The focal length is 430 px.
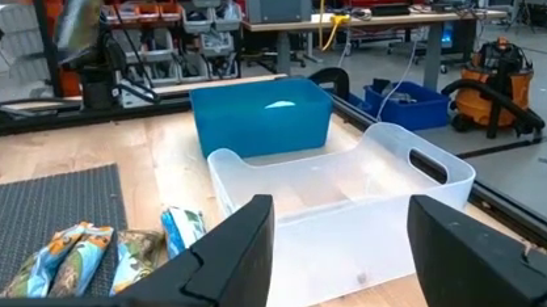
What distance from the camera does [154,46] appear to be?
2.416m

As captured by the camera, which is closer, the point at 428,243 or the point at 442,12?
the point at 428,243

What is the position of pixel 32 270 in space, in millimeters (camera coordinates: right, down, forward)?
(-183, 89, 337)

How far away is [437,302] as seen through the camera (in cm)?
8.7

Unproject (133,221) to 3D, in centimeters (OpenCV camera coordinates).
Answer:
(-13.7, 6.6, 43.1)

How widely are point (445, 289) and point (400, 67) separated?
3.774 metres

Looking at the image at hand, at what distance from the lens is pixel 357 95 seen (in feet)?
9.967

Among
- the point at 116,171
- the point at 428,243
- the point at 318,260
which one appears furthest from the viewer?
the point at 116,171

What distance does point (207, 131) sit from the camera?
1.751 ft

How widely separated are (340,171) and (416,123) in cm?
250.1

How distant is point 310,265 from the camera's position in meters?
0.291

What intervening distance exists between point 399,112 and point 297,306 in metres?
2.601

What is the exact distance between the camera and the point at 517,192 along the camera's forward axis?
2.071 m

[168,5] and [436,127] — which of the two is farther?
[436,127]

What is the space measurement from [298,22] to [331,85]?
1667mm

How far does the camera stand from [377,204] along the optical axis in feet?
0.927

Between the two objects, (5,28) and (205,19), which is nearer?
(205,19)

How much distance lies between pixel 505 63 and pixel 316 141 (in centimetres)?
246.5

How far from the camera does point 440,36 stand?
3.002 metres

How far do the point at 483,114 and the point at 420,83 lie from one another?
701 millimetres

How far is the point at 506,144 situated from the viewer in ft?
8.420

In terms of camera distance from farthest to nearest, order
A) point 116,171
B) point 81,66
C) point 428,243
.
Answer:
point 81,66 → point 116,171 → point 428,243

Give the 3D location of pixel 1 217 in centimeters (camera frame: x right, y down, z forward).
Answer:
(-27.3, 6.4, 44.7)
